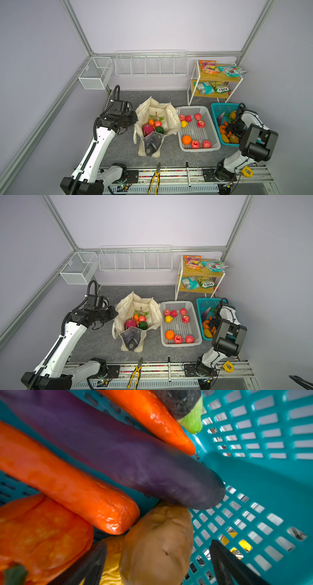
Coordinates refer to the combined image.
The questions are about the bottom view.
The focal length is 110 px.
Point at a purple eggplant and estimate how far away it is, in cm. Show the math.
Pixel: (135, 462)
Edge pixels: (97, 470), (123, 423)
Apparent size = √((123 - 97)² + (470 - 423)²) = 54 px
Real size ≈ 3.4 cm
Depth = focal length · real size / apparent size = 110 · 3.4 / 54 = 6.9 cm
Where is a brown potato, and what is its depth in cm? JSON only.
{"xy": [157, 546], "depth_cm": 7.3}
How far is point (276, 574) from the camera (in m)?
0.080
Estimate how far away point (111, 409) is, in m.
0.092
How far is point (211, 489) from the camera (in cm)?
8.9
